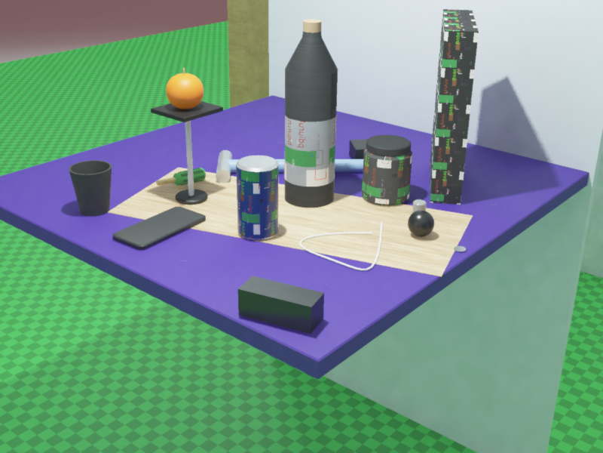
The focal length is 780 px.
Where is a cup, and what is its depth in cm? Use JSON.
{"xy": [92, 186], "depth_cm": 128.7}
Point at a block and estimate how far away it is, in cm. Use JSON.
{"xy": [281, 304], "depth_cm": 99.8}
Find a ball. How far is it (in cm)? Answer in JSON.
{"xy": [420, 223], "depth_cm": 123.3}
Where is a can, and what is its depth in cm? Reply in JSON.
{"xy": [258, 197], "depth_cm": 120.3}
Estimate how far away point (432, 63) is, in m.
1.687
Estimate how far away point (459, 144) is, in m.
1.336
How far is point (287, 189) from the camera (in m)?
1.369
